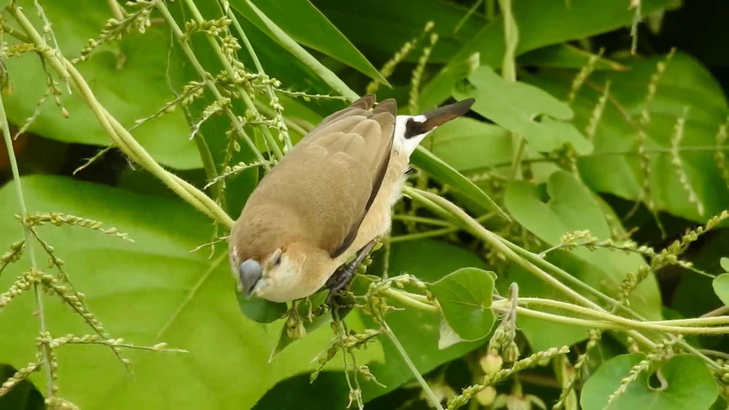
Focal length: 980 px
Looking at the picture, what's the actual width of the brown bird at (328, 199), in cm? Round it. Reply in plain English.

Width-wise, the brown bird at (328, 199) comes in at 4cm.

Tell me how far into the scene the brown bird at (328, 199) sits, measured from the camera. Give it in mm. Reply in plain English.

Relative to the camera, the brown bird at (328, 199) sits at a depth of 325mm.

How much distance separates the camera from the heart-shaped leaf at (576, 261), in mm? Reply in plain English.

The heart-shaped leaf at (576, 261) appears at a camera distance of 392mm.

